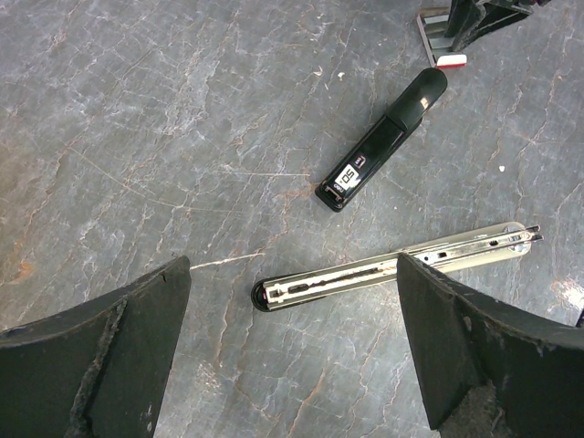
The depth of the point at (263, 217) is 0.337 m.
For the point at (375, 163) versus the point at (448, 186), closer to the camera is the point at (375, 163).
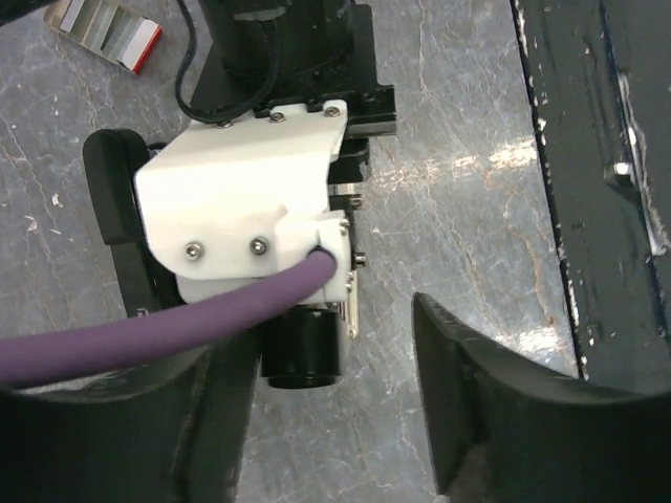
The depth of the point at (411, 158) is 0.294 m.
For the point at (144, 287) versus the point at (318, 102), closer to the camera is the point at (318, 102).
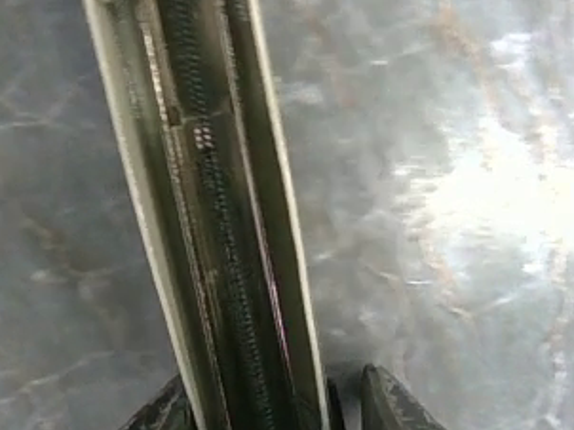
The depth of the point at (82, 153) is 0.138 m.
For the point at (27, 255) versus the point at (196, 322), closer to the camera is the point at (196, 322).
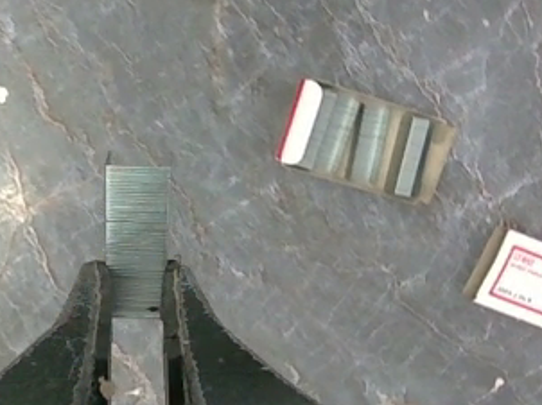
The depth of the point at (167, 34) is 0.306 m.
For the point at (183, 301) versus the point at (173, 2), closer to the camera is the point at (183, 301).
